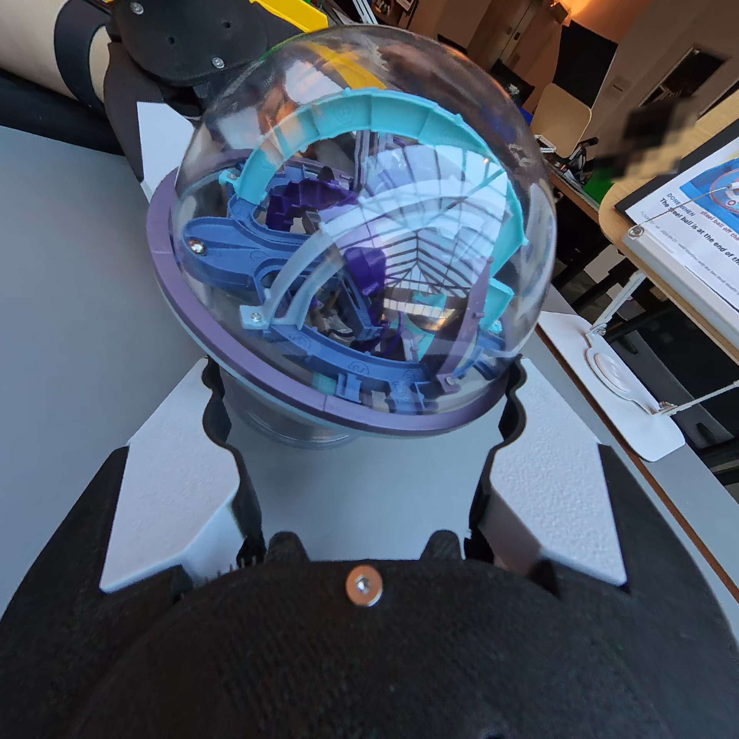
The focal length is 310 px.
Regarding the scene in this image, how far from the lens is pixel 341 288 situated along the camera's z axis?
0.089m

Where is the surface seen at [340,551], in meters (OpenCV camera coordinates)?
(-0.015, 0.092, 0.157)

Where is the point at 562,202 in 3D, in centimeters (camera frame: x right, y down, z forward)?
(99.5, -86.1, 159.6)

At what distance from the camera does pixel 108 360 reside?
0.160m

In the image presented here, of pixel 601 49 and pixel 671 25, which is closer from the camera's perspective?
pixel 601 49

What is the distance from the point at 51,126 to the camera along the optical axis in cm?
22.3

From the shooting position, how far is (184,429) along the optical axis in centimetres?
8.6

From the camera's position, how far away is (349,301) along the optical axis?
90mm

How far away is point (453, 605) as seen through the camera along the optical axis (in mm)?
48

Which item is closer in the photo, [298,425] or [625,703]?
[625,703]

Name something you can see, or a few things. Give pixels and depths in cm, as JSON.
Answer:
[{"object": "maze ball", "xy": [360, 239], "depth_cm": 8.6}]

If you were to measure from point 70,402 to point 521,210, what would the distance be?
0.201m

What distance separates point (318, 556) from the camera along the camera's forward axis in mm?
152

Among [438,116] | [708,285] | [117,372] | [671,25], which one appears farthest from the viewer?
[671,25]

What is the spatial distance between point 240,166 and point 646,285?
6.115ft

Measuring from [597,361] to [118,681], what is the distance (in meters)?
0.513

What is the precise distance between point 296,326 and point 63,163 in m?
0.271

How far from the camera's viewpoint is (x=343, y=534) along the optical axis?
0.534 ft
